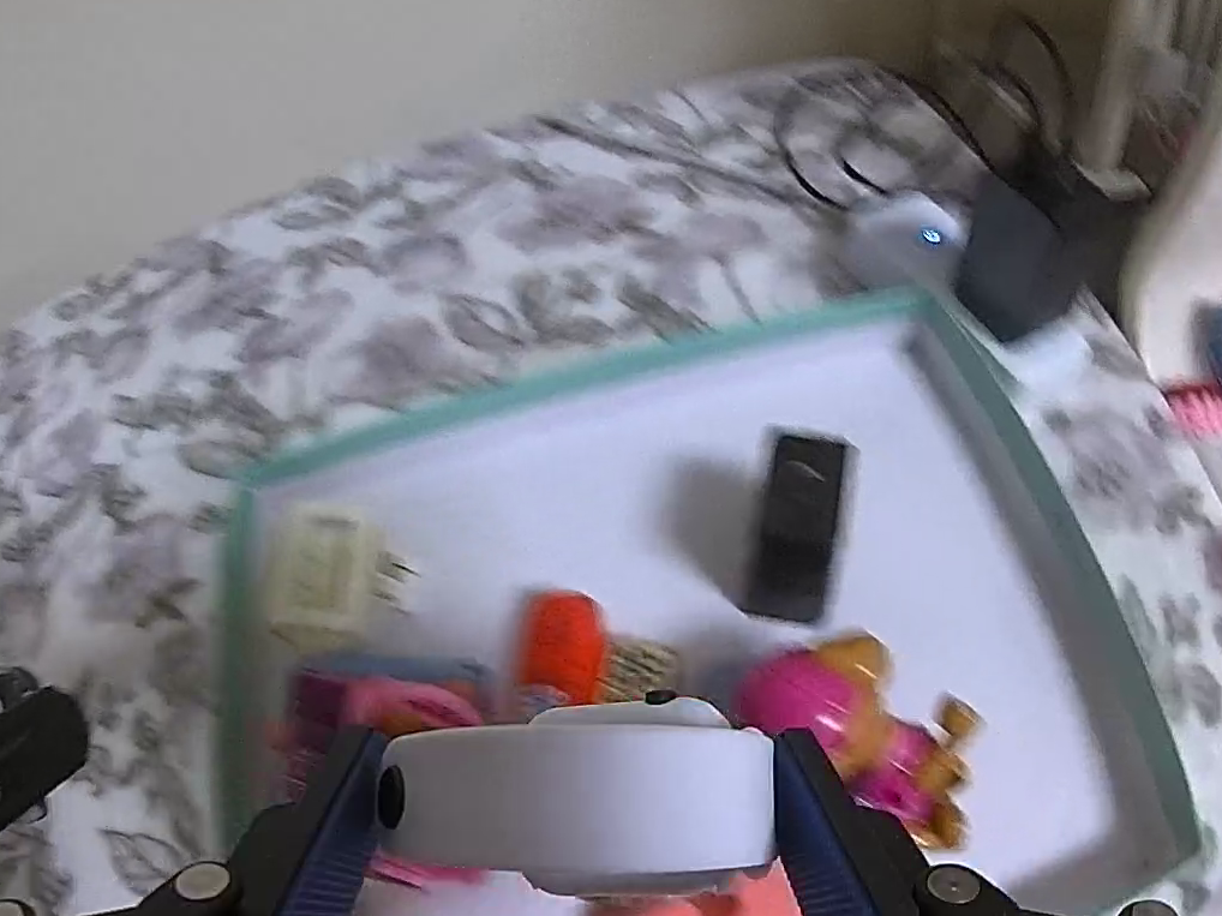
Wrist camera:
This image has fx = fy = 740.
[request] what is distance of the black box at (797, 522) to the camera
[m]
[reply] 0.199m
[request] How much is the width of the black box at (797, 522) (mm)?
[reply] 25mm
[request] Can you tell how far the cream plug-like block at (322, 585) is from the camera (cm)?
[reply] 24.9cm
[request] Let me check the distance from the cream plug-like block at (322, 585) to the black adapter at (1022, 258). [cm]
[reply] 27.4cm
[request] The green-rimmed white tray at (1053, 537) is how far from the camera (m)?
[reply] 0.217m
